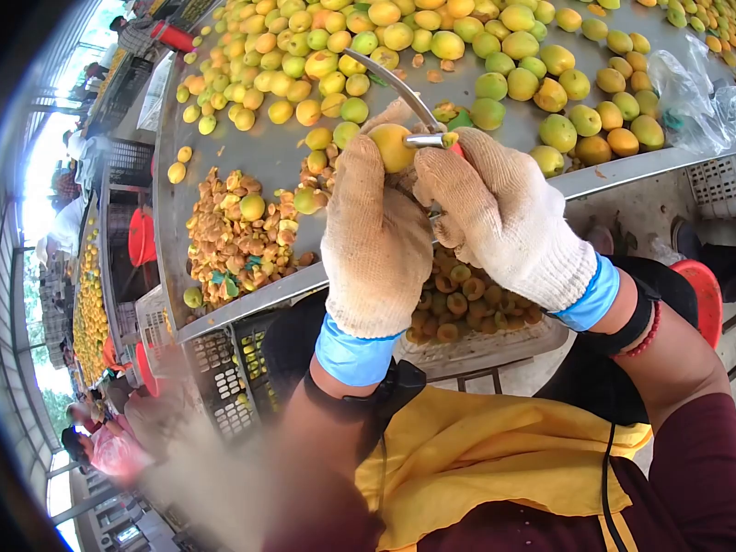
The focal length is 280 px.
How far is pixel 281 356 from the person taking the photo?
1.061 ft

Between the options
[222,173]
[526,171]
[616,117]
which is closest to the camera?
[526,171]

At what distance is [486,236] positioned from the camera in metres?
0.14

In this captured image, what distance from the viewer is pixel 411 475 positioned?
290 millimetres

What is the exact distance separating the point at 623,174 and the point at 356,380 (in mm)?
336

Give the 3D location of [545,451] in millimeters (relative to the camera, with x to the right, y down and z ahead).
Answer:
(195, 205, 232)

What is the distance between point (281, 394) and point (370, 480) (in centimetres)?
17.4

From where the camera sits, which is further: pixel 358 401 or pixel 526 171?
pixel 358 401

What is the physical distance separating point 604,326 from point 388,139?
195 mm

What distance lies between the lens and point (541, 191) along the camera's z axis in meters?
0.14

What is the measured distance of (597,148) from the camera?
0.722 feet

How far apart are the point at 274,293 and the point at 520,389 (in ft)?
2.31

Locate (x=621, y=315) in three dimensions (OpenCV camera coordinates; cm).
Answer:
(17.0, 2.7, 13.4)

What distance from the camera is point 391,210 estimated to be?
19.7 cm

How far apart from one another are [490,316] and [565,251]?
449 mm

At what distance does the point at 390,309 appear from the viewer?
19.2 centimetres

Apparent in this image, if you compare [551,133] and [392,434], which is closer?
[551,133]

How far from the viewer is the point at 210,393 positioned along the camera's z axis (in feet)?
2.89

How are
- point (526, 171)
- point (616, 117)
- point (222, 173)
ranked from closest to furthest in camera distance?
point (526, 171) → point (616, 117) → point (222, 173)

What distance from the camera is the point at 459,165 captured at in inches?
5.46

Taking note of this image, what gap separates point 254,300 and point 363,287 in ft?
0.88

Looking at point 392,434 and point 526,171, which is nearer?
point 526,171

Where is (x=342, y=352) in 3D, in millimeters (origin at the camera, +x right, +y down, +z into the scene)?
(-20, 57, 206)
